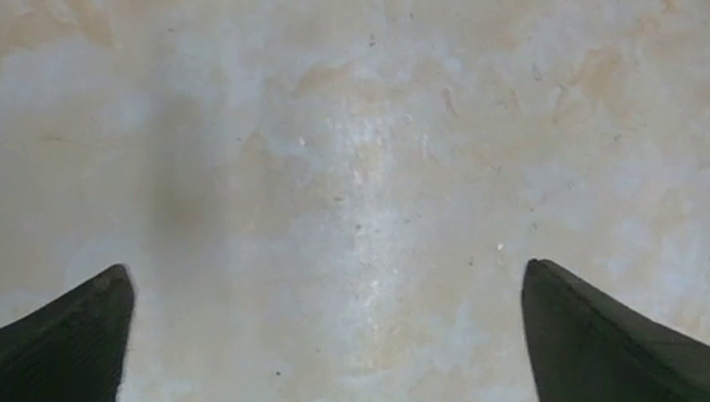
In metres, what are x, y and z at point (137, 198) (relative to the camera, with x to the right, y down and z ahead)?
(-0.069, -0.001, 0.221)

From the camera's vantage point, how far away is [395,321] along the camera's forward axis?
262mm

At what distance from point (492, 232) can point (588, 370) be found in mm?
162

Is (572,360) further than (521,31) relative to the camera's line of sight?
No

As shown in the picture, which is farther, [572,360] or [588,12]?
[588,12]

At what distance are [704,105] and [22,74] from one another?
0.876ft

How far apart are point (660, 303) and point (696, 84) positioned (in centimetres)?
9.5

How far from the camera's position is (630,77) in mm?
288

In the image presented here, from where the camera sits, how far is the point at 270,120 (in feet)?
0.77

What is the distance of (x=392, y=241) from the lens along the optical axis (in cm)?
25.7

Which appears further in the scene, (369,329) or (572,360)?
(369,329)

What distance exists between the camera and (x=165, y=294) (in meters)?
0.23

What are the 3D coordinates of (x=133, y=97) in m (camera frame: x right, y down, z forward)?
(-0.069, -0.032, 0.216)

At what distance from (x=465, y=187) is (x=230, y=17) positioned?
10.6 cm

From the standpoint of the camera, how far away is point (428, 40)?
0.25m

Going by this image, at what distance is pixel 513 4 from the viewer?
0.26 m

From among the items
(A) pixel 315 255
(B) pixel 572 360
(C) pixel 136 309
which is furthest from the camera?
(A) pixel 315 255

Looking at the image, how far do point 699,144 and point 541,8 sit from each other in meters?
0.10

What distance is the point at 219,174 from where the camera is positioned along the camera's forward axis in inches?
9.04

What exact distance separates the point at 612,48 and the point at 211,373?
19.7cm

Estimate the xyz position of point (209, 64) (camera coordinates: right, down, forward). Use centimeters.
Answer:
(-4.7, -4.4, 22.4)

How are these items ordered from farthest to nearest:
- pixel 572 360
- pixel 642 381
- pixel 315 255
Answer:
pixel 315 255
pixel 572 360
pixel 642 381

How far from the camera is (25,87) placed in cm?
20.4
